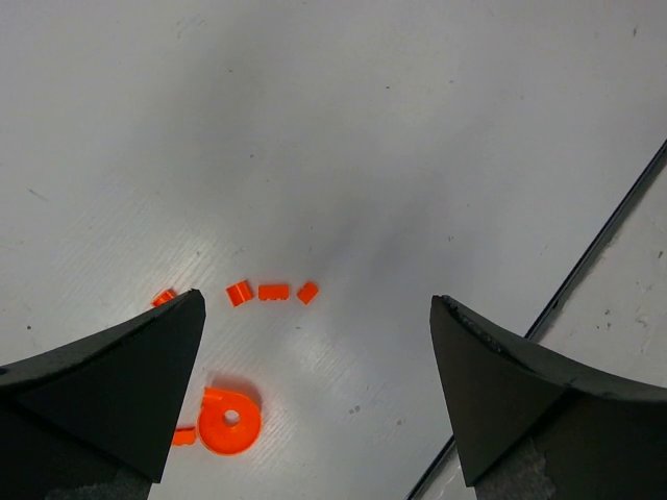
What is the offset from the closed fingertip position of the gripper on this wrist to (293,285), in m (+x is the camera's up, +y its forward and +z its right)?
(-0.009, 0.181, -0.025)

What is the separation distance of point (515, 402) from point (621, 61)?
43.5cm

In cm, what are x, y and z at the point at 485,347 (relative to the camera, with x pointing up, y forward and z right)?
(-2.3, 9.7, 3.7)

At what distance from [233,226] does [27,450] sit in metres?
0.264

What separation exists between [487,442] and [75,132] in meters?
0.339

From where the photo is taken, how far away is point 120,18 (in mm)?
311

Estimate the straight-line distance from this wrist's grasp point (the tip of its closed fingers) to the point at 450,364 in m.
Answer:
0.051

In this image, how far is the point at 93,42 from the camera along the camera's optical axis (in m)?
0.308

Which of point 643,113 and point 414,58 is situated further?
point 643,113

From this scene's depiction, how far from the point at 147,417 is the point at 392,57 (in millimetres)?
333

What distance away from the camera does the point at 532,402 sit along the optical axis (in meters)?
0.075

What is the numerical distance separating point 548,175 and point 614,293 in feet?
0.411

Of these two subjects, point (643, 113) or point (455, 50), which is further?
point (643, 113)

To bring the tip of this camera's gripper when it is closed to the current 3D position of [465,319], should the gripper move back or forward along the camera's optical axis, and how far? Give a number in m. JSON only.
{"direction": "back", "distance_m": 0.034}

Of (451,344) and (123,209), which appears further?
(123,209)

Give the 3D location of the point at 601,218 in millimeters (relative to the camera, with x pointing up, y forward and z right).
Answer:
(32, 376, 251)

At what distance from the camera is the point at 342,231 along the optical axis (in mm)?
337

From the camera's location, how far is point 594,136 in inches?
14.78

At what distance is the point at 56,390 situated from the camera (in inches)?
2.81

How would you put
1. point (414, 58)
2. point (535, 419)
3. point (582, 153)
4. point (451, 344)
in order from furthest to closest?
point (582, 153)
point (414, 58)
point (451, 344)
point (535, 419)

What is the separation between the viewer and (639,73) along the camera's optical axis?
1.259 feet

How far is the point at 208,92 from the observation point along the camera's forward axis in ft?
1.052

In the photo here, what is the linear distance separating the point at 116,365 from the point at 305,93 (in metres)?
0.289

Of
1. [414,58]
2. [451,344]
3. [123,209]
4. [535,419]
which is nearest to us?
[535,419]

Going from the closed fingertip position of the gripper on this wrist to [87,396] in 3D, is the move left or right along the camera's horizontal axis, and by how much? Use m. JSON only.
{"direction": "left", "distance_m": 0.043}

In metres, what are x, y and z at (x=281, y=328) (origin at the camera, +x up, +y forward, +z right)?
(-0.061, 0.328, -0.040)

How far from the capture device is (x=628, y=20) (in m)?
0.382
